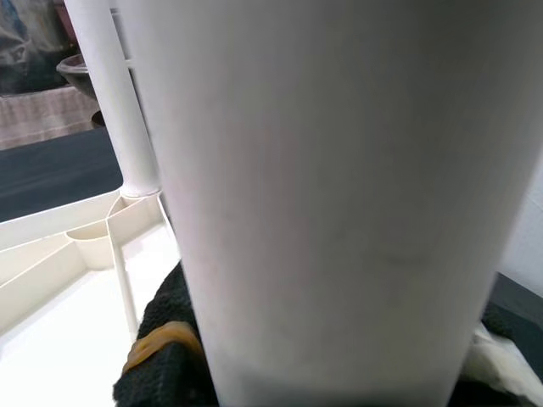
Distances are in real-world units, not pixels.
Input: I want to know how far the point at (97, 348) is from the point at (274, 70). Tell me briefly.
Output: Straight line: 241 millimetres.
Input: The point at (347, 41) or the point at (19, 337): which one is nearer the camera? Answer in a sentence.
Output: The point at (347, 41) is nearer the lens.
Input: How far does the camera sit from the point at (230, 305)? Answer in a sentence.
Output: The point at (230, 305) sits about 60 millimetres away.
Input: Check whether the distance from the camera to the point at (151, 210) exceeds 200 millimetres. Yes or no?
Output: Yes
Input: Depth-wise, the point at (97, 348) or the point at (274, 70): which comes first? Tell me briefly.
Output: The point at (274, 70).
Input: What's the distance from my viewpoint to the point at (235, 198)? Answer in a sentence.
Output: It's roughly 50 millimetres from the lens.
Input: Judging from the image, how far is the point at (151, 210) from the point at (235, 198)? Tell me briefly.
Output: About 286 millimetres apart.
